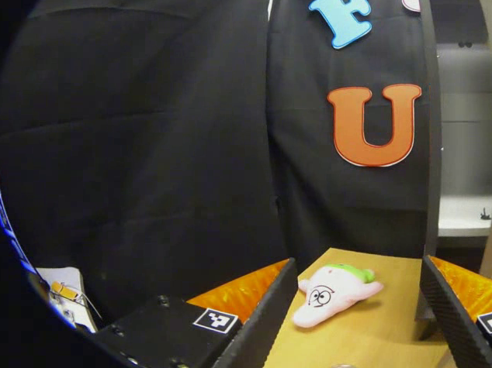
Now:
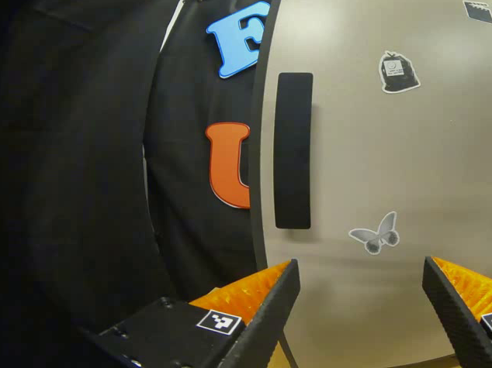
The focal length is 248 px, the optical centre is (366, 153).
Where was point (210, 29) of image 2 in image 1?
[313, 6]
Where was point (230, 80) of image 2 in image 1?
[344, 49]
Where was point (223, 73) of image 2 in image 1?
[336, 44]
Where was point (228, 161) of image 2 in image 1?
[352, 123]
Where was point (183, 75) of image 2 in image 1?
[295, 49]
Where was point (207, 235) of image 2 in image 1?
[332, 194]
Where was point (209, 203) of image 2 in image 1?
[334, 164]
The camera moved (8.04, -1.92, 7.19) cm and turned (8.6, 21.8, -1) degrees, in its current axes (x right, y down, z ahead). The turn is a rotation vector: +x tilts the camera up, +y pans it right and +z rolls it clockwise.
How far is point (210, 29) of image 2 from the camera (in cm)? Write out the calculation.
Match in image 1: (313, 6)
Lens distortion: too large to triangulate
Depth ~ 68.1 cm
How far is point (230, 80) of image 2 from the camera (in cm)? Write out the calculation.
Match in image 1: (344, 49)
Lens distortion: too large to triangulate
Depth ~ 68.4 cm
